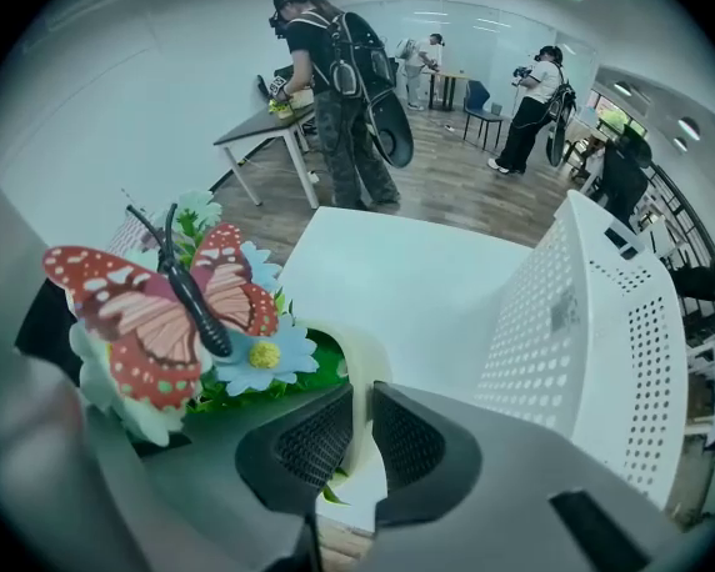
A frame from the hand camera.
distance camera to the point at (386,176) (cm)	135
the point at (534,235) camera range (cm)	123
depth at the point at (353,286) (cm)	37
